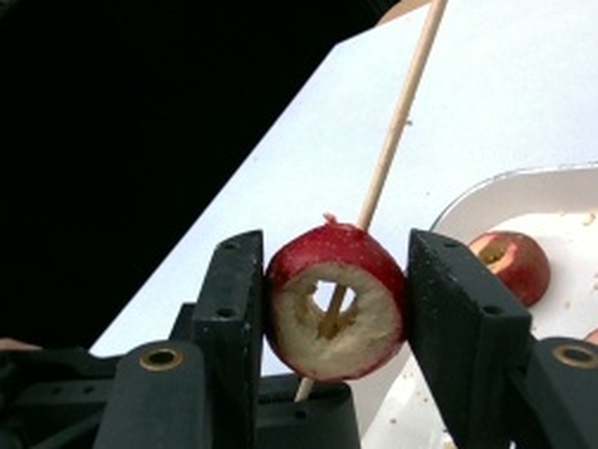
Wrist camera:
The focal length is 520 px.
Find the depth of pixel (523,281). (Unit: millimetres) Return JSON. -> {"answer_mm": 166}
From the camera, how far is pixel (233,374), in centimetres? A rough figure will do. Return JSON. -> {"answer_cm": 7}
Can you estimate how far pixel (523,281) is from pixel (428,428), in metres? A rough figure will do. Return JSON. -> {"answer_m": 0.06}
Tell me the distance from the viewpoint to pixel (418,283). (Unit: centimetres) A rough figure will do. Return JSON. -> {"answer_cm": 9}
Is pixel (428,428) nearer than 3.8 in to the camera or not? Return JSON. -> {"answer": false}
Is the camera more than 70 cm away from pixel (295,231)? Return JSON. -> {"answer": false}
